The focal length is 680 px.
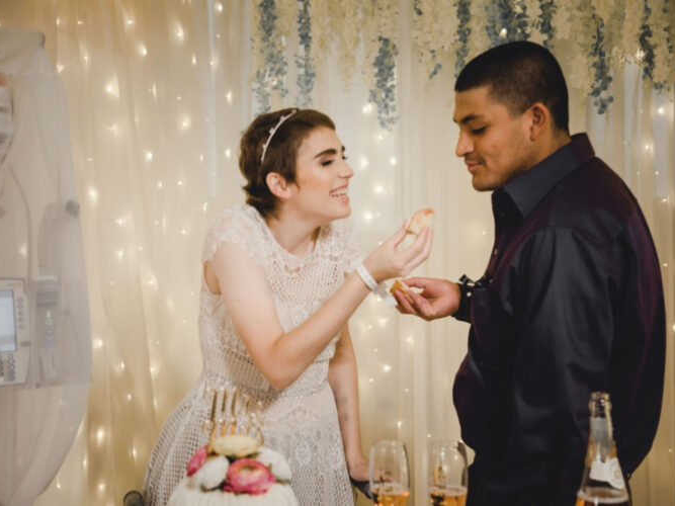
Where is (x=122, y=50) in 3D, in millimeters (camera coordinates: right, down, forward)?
(-902, -853, 2875)

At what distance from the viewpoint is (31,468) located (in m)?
2.09

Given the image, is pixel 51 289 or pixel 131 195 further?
pixel 131 195

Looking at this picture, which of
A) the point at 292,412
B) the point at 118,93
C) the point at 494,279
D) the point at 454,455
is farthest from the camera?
the point at 118,93

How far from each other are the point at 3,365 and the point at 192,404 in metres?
0.55

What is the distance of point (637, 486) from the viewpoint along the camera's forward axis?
121 inches

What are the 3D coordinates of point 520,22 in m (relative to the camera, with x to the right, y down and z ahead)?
(0.81, -1.01, 2.99)

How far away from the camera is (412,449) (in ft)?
10.5

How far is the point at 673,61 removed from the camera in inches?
118

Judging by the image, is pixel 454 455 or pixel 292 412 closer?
pixel 454 455

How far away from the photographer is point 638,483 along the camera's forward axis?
308 centimetres

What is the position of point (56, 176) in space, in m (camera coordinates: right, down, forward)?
(-0.87, -0.24, 2.12)

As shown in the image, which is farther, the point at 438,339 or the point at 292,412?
the point at 438,339

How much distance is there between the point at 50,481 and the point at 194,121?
1630mm

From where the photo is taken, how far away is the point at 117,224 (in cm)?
287

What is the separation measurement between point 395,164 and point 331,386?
1.31 metres

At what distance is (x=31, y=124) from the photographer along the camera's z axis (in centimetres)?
207

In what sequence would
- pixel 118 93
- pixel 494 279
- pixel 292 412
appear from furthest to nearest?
pixel 118 93, pixel 292 412, pixel 494 279

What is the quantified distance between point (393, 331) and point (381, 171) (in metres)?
0.75

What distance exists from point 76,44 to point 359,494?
2.32m

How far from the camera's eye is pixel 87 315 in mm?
2183

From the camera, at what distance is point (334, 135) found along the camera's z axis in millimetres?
2113

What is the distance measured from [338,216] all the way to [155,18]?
1.55m
